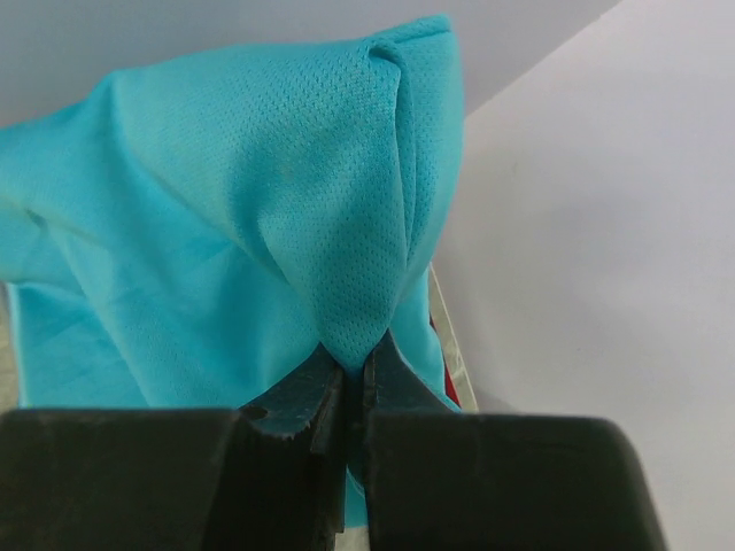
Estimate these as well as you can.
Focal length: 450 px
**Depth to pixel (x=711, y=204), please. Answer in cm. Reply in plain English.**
Pixel (x=711, y=204) sits 27.0 cm from the camera.

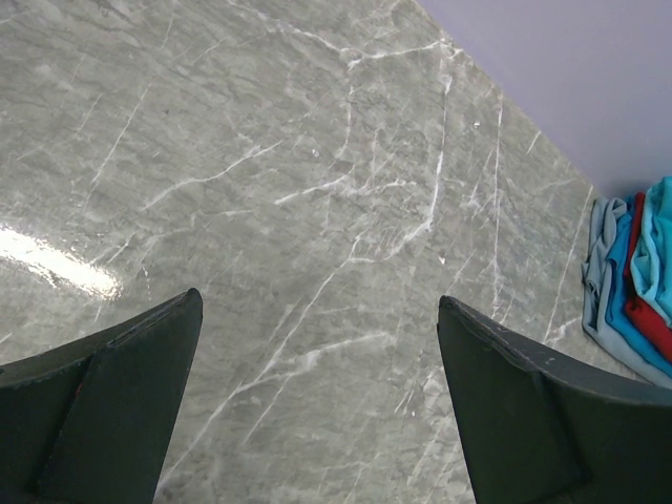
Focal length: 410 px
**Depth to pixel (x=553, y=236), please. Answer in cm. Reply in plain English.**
Pixel (x=553, y=236) sits 57.1 cm from the camera.

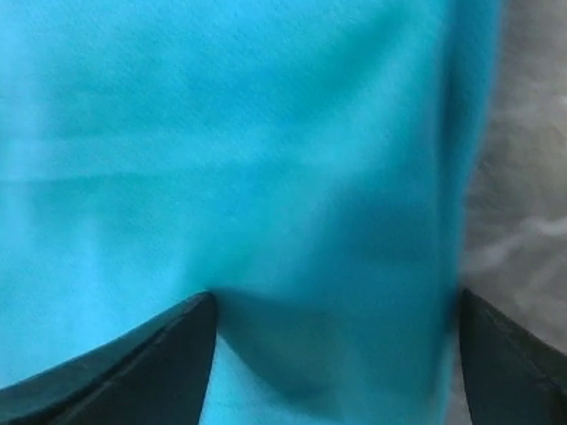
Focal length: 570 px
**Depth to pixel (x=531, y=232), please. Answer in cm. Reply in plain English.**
Pixel (x=531, y=232) sits 13.0 cm from the camera.

